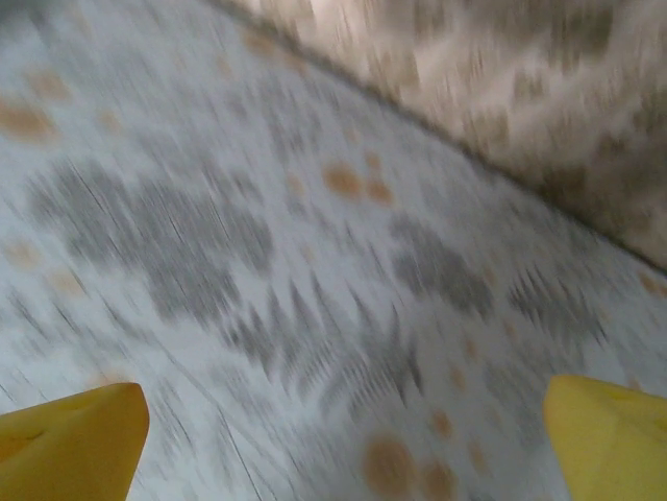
[request] Relative to the camera, is the point at column 89, row 38 farther off than the point at column 18, row 109? Return a boolean.
[reply] True
[request] Any idea how far the point at column 89, row 38 is from the point at column 290, row 364? I need it in centimeters.
[reply] ~30.6 cm
[request] Tell me the distance from the camera to the point at column 290, row 364. I need it in centimeters.
[reply] ~26.9 cm
[request] What's the camera depth reading for the point at column 16, row 163? I need it in centimeters.
[reply] ~25.0 cm
[request] the depth at the point at column 443, row 384? I need it in centimeters.
[reply] ~32.0 cm
[request] Need to know the nearer one: the point at column 335, row 117 or the point at column 245, row 331.
[reply] The point at column 245, row 331
